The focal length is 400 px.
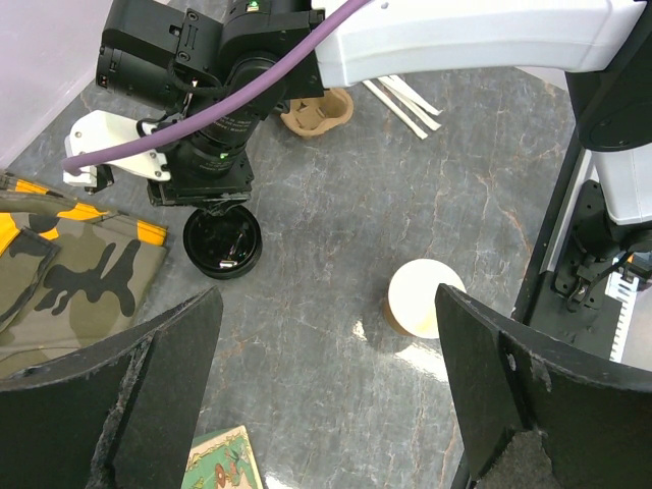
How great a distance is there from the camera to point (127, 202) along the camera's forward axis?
54.1cm

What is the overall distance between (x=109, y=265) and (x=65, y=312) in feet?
0.23

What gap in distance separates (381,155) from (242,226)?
243 mm

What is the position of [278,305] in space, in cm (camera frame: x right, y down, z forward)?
(-6.8, 7.6, 51.3)

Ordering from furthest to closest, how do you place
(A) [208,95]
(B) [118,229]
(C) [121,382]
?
(B) [118,229] → (A) [208,95] → (C) [121,382]

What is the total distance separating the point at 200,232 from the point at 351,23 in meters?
0.32

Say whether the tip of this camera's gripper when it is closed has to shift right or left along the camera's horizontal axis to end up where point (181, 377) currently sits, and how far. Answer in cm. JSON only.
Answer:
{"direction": "left", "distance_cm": 3.9}

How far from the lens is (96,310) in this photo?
45.7 cm

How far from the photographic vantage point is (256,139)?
594mm

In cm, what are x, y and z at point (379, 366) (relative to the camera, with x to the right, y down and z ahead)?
(5.9, 15.0, 49.9)

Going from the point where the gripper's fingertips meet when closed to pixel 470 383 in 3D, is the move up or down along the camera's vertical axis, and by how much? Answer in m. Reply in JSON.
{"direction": "down", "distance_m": 0.020}

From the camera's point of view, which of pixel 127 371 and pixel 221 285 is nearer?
pixel 127 371

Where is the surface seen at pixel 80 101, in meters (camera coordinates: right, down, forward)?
(-0.374, -0.215, 0.588)

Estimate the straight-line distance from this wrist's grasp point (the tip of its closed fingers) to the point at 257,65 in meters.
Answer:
0.17

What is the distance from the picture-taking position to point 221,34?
0.835ft

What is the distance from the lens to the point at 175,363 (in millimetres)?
105

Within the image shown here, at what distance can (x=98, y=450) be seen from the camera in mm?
71

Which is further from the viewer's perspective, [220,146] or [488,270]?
[488,270]

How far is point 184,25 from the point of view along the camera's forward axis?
0.878ft

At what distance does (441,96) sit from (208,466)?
1.995ft

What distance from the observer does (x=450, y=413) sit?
1.599 feet

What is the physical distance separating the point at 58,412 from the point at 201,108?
272 mm

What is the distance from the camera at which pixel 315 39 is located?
0.23m

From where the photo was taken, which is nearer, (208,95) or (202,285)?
(208,95)

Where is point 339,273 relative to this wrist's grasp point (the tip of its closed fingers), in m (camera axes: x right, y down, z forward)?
(0.012, 0.018, 0.385)

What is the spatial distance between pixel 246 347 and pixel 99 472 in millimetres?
432

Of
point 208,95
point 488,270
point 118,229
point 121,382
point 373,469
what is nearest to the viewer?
point 121,382
